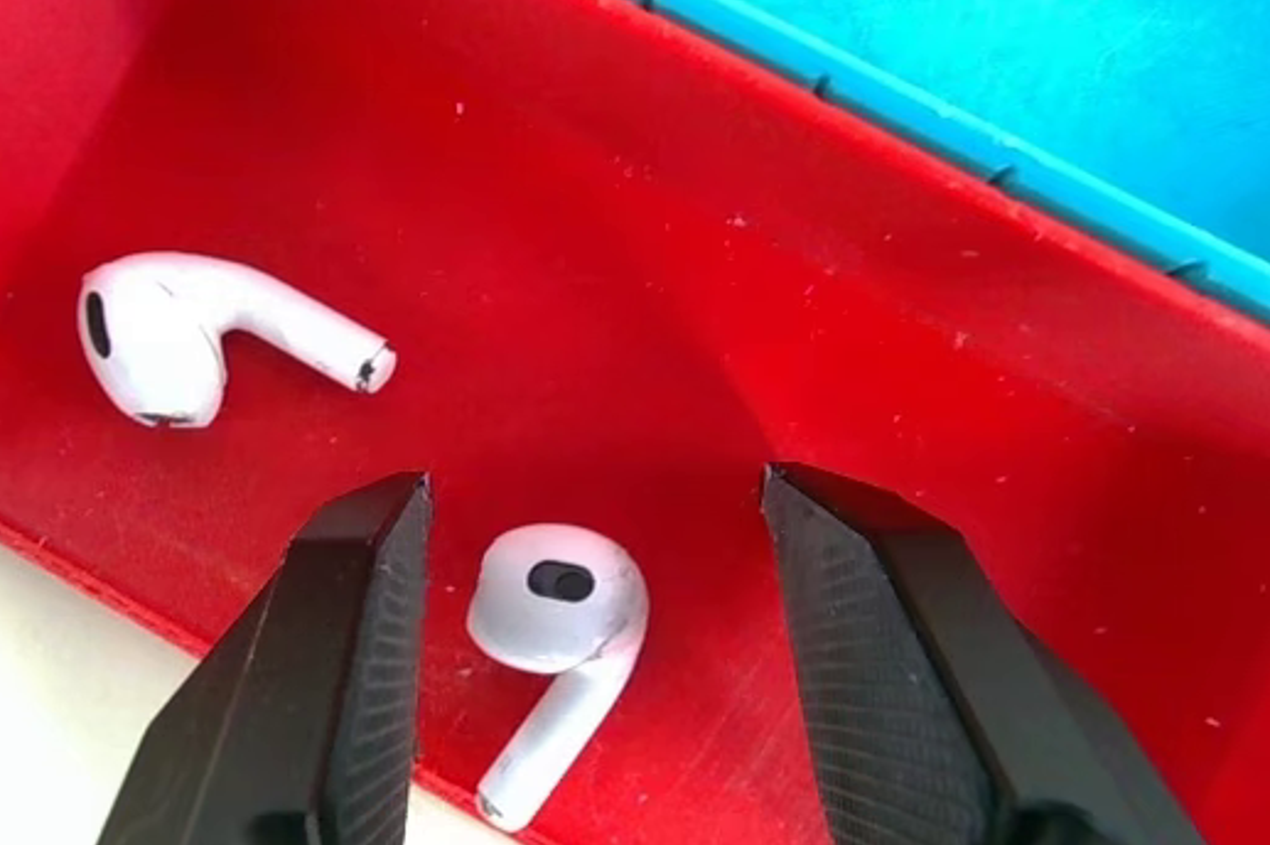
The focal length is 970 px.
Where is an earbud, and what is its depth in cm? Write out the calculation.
Location: (155, 313)
Edge pixels: (82, 340), (384, 340)
Span in pixels = 384 − 82 = 302 px
Real span ≈ 3.3 cm
Distance from the camera = focal length × real span / span in pixels = 970 × 3.3 / 302 = 10.6 cm
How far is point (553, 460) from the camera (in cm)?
11.1
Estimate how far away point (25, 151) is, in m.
0.11
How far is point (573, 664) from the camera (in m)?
0.10
